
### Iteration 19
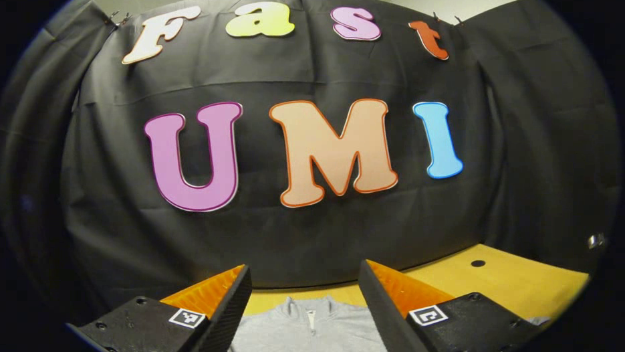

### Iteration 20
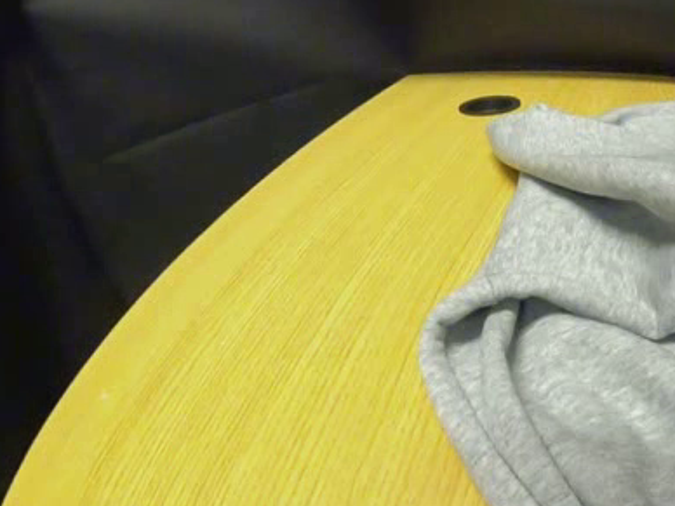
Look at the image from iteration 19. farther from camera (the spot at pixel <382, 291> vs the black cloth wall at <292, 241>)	The black cloth wall at <292, 241>.
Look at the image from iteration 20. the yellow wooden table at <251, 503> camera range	192 mm.
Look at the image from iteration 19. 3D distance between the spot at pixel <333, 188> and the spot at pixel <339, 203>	48 mm.
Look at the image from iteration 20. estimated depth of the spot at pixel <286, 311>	286 mm.
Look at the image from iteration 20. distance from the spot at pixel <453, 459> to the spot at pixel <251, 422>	93 mm.
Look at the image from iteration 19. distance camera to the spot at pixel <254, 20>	519 mm.
